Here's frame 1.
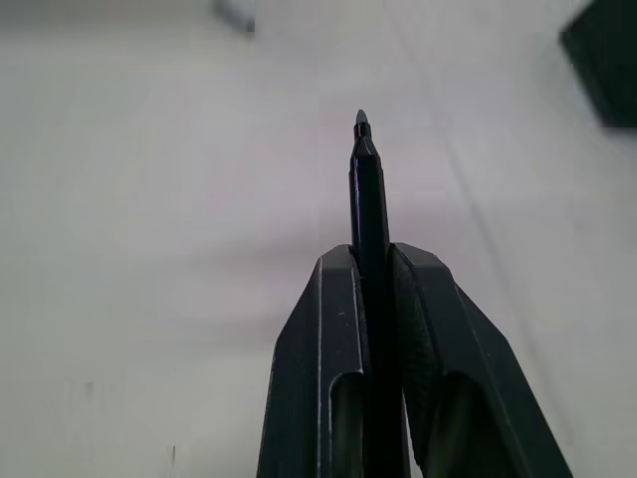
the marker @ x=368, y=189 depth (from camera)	9.9 centimetres
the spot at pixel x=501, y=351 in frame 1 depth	6.2 centimetres
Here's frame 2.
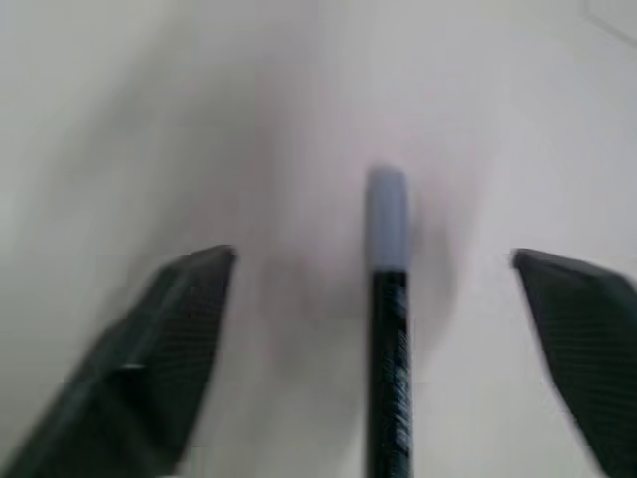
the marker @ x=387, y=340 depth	10.1 centimetres
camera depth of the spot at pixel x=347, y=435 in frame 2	10.0 centimetres
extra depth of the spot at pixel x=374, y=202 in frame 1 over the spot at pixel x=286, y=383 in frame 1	3.6 centimetres
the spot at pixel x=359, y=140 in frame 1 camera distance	11.0 centimetres
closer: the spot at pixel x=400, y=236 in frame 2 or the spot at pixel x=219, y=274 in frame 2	the spot at pixel x=219, y=274 in frame 2
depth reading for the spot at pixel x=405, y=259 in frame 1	8.0 centimetres
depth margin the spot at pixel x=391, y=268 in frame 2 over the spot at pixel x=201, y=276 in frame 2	3.7 centimetres
